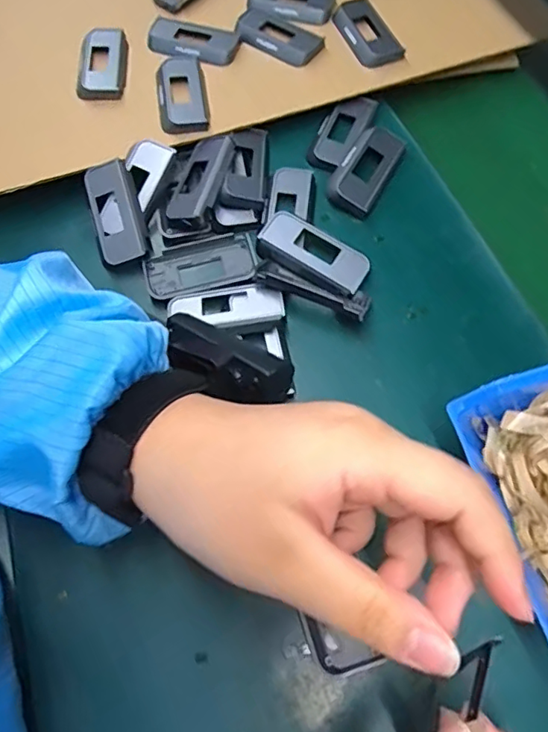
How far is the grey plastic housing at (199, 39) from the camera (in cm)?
45.1
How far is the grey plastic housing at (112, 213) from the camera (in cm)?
37.6
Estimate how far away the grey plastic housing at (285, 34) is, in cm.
45.6
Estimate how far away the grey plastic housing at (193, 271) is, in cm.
37.3
